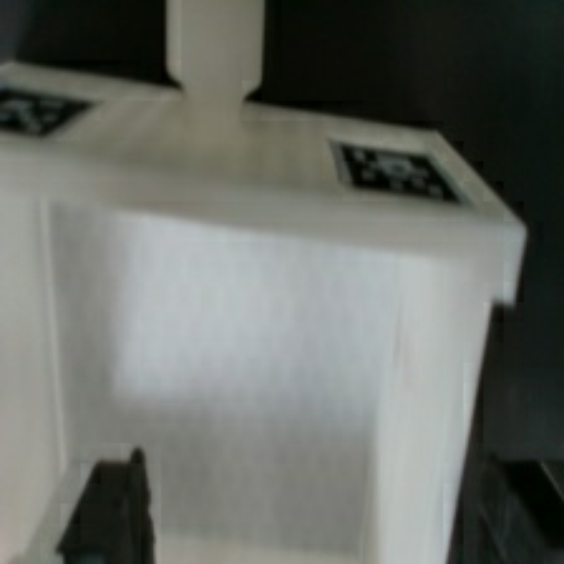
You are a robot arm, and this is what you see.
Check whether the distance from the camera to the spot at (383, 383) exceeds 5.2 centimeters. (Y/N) Y
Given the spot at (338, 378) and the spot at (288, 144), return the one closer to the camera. The spot at (288, 144)
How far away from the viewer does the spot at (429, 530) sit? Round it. 8 centimeters
